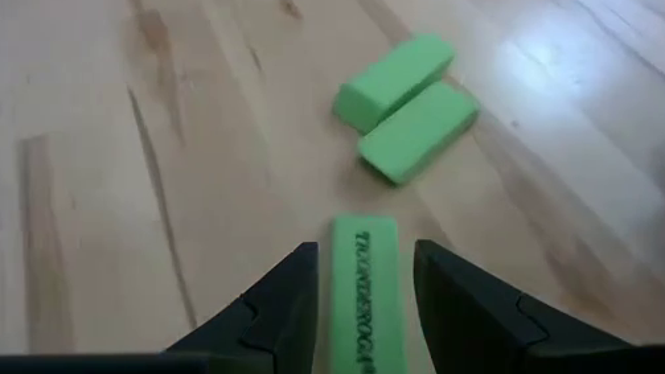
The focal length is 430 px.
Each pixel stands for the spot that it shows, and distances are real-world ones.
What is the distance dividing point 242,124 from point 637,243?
14.8cm

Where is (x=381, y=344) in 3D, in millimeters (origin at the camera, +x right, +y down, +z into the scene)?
(13, 42, 114)

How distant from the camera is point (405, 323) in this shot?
12.6 centimetres

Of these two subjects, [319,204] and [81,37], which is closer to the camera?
[319,204]

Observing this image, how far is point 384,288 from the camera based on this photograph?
123 millimetres

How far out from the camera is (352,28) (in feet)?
0.684

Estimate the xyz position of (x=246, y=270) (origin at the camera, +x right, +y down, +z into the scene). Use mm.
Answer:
(-27, 26, 133)

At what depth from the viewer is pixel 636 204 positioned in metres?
0.154

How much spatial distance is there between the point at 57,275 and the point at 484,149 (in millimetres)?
153

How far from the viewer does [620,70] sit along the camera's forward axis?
19.8 cm

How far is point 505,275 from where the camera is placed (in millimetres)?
136

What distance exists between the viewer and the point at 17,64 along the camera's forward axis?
0.184 metres

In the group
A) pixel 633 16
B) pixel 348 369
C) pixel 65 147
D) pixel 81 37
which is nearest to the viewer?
pixel 348 369

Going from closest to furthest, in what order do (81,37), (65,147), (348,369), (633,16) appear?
(348,369) < (65,147) < (81,37) < (633,16)

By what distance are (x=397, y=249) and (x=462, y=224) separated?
30 millimetres

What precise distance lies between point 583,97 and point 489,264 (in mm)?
101

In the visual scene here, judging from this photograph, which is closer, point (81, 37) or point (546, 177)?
point (546, 177)

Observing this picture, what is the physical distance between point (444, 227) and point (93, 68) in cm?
16.0

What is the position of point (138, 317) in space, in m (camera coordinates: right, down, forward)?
(-0.056, 0.038, 0.124)

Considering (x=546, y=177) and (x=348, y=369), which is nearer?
(x=348, y=369)

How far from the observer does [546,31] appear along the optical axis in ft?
0.702

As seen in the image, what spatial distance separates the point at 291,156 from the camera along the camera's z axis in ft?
0.527

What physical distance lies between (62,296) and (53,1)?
0.161 m
